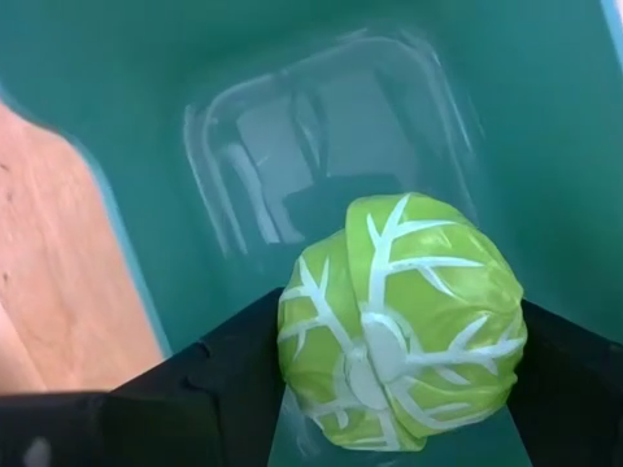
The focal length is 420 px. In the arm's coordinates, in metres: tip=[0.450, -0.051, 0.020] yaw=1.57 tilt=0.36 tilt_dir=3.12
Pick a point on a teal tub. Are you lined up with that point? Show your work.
Teal tub: at (249, 110)
Where the gripper would land: (394, 311)
Offset right in the picture ~ -0.041 m
Offset up in the picture ~ 0.057 m
Picture right, in the arm's axes = (cos(yaw), sin(yaw)) = (cos(1.57), sin(1.57)) = (0.001, 1.000)
Picture up, in the arm's axes = (-sin(yaw), cos(yaw)) = (-1.000, 0.001)
Move = offset right * picture right + offset up * picture up = -0.041 * (0.001, 1.000) + 0.057 * (-1.000, 0.001) = (-0.057, -0.041) m
Target = tip + move = (0.450, -0.051) + (-0.057, -0.041) = (0.393, -0.092) m
Distance to move = sqrt((-0.057)**2 + (-0.041)**2) = 0.070 m
Lined up (within 0.02 m)? 0.070 >= 0.02, so no
